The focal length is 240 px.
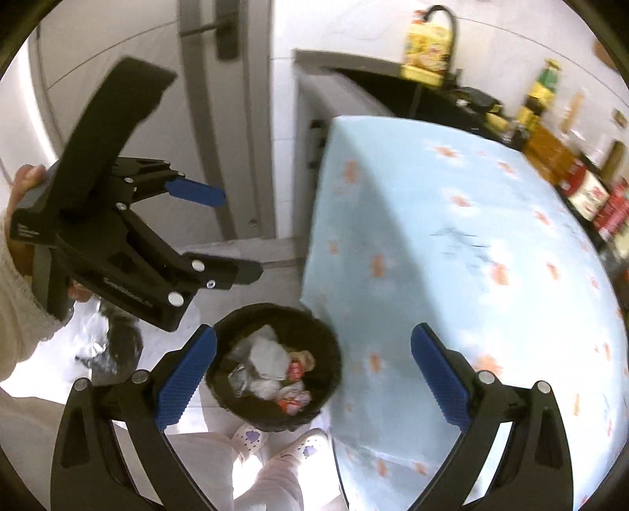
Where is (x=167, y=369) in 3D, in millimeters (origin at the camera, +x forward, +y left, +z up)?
(67, 51, -38)

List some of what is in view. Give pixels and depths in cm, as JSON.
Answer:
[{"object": "grey door", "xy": [220, 117], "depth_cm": 64.9}, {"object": "light blue flowered cloth", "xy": [471, 256], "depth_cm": 14.1}]

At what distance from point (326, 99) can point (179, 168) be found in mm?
712

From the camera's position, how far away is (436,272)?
0.432ft

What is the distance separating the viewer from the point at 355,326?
0.273 meters

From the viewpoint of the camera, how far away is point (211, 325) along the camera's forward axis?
3.106 ft

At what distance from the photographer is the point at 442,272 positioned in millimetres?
132

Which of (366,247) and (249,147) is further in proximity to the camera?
(249,147)

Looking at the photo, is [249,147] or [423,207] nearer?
[423,207]

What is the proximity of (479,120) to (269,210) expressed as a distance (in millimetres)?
868

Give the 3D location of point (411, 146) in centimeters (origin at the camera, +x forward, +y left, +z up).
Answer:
(22.3, -10.7, 12.3)

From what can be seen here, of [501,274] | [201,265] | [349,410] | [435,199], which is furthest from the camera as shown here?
[349,410]

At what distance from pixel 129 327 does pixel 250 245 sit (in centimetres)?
72.7

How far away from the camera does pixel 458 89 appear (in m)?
0.471

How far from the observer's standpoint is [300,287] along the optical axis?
106.5 centimetres

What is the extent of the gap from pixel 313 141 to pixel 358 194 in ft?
0.904

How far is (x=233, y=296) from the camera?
3.372 feet

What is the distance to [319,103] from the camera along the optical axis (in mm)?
309
